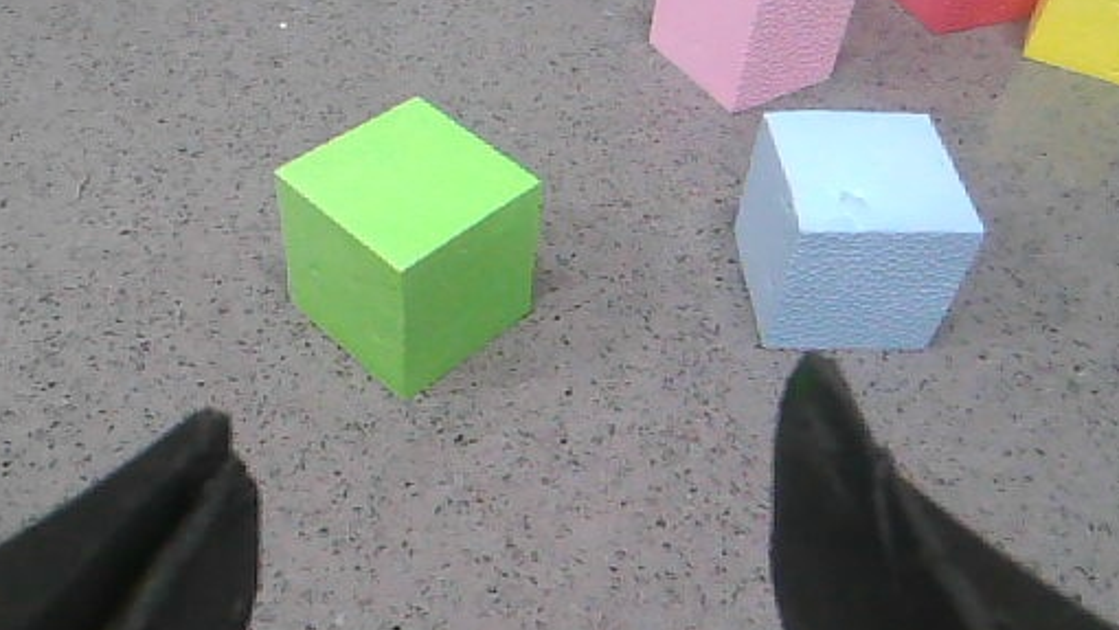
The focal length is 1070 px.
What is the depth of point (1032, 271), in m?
0.42
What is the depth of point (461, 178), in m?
0.34
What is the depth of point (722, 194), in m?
0.44
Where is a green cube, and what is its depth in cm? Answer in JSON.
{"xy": [409, 216], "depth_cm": 32.8}
